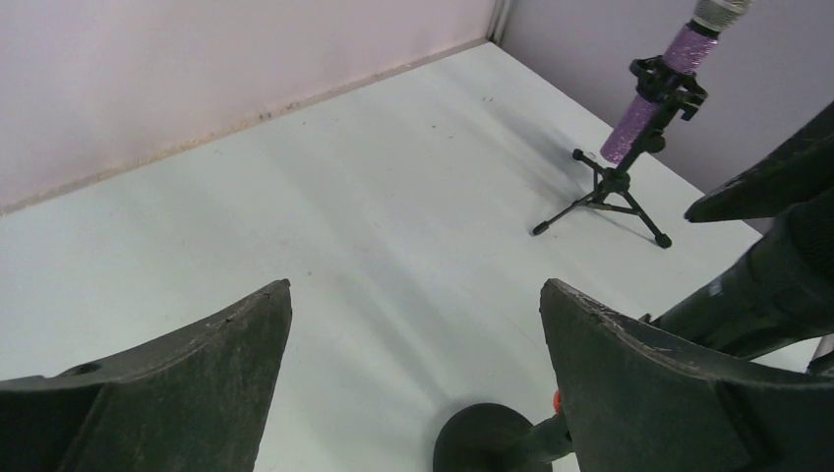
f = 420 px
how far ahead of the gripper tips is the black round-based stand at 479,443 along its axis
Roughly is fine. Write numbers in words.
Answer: two centimetres
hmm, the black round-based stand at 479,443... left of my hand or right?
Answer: right
